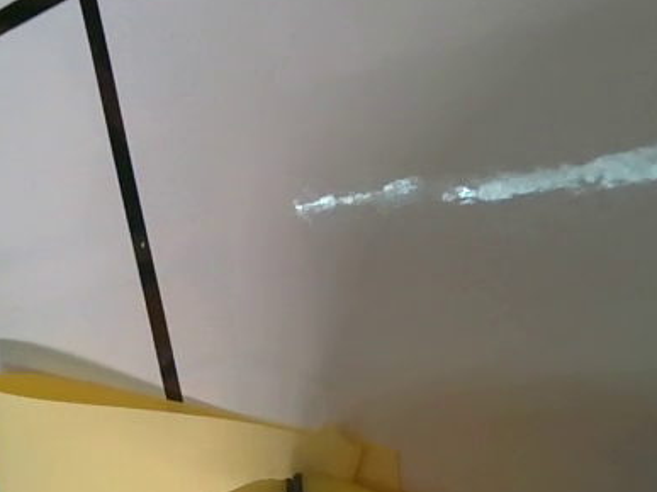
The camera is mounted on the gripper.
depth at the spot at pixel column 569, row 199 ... 0.067 m
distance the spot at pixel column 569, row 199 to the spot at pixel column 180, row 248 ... 0.055 m
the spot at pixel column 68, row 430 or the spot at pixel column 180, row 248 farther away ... the spot at pixel column 68, row 430
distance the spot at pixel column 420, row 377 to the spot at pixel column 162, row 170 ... 0.047 m
